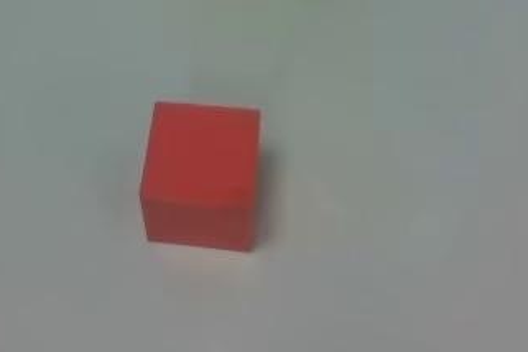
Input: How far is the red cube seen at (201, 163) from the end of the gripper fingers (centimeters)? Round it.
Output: I estimate 24 centimeters.
